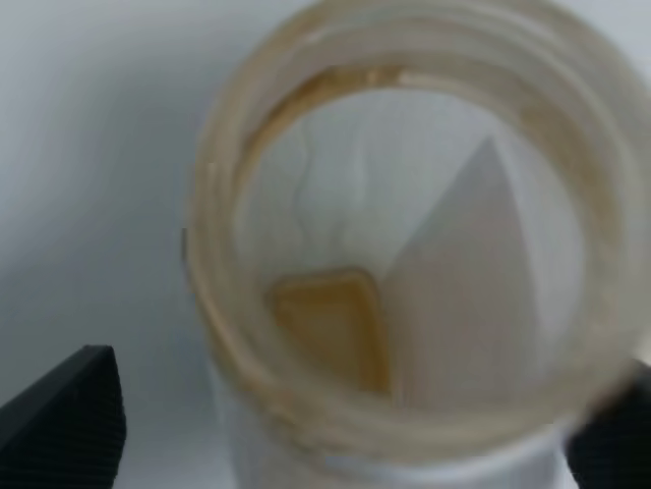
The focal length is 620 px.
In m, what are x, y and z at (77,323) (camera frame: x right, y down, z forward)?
(-0.074, 0.023, 0.184)

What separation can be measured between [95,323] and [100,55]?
9.1 cm

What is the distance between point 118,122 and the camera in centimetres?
20.3

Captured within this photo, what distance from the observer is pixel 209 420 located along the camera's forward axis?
17.8 cm

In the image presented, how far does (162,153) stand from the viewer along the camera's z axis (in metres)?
0.20

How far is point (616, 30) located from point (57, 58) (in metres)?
0.20

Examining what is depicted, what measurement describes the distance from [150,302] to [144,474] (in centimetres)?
4.8

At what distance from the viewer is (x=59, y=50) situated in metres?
0.21

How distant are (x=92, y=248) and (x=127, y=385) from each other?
4.3 cm

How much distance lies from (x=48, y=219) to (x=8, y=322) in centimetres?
3.3

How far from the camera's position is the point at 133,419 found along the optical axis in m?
0.18

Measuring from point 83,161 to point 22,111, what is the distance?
27 mm

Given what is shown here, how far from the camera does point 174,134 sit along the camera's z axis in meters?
0.20

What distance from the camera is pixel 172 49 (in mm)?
212

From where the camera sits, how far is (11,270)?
0.19 meters

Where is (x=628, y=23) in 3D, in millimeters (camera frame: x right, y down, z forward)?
(112, -82, 233)

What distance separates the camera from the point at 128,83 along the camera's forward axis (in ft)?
0.68

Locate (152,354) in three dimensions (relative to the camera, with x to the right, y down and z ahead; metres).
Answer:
(-0.052, 0.032, 0.183)
